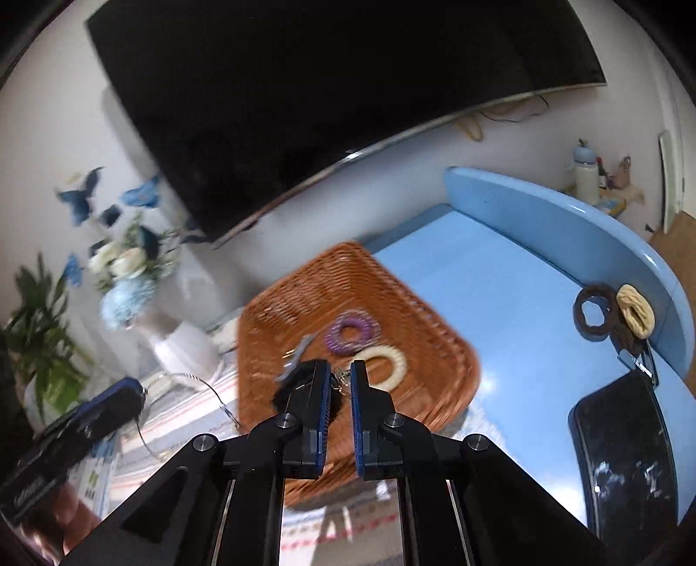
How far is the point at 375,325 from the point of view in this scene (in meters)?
0.282

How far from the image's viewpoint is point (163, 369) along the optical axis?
1.584 ft

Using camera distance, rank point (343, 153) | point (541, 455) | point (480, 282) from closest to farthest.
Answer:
point (541, 455), point (480, 282), point (343, 153)

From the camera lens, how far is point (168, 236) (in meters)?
0.352

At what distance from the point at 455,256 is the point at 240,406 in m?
0.313

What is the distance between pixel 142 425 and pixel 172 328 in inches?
11.37

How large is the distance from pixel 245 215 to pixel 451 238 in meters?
0.291

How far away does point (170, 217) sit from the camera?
385 millimetres

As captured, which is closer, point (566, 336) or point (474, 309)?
point (566, 336)

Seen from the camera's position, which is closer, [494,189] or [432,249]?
[494,189]

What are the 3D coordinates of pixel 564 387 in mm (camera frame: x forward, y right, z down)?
(149, 175, 71)

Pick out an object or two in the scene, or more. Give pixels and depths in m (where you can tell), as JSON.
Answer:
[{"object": "blue table", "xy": [522, 305], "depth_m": 0.226}, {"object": "purple coil tie", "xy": [351, 333]}, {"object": "woven orange basket", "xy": [313, 288], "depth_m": 0.378}, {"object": "brown scrunchie", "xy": [594, 311]}, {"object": "black pouch", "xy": [627, 457]}, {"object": "cream scrunchie", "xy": [635, 311]}]

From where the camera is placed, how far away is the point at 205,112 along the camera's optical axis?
24.1 cm

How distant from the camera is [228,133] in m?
0.263

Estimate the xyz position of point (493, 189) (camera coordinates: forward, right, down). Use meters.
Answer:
(0.283, 0.191, -0.138)

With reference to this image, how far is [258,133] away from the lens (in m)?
0.271

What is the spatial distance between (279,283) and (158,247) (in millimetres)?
200

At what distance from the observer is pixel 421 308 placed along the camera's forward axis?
0.208m
